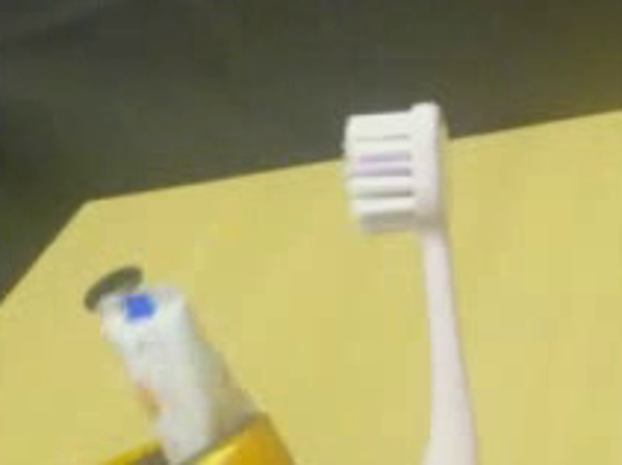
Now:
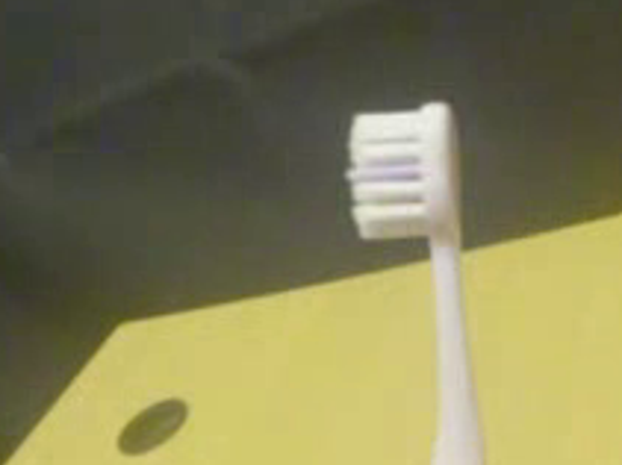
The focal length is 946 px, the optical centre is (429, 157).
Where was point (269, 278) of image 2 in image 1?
[216, 165]
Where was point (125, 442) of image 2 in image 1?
[86, 309]
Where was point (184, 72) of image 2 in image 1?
out of view
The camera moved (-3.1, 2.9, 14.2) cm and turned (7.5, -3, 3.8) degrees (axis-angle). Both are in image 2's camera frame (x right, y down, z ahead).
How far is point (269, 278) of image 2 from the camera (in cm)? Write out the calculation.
In image 1: (216, 165)
Lens distortion: too large to triangulate
Depth ≈ 76.5 cm
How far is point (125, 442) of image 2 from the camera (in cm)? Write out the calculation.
In image 1: (86, 309)
Lens distortion: too large to triangulate
Depth ≈ 55.4 cm
